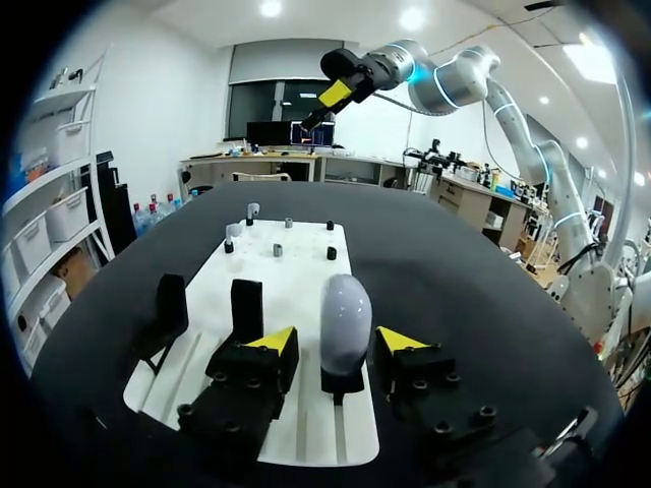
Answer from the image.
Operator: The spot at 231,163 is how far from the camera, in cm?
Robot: 251.7 cm
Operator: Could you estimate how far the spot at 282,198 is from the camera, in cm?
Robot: 45.9 cm
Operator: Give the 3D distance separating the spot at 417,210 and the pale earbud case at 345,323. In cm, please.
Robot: 45.3 cm
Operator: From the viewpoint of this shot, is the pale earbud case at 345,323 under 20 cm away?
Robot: yes
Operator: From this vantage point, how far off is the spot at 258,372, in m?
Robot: 0.066 m
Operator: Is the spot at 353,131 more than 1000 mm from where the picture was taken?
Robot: yes
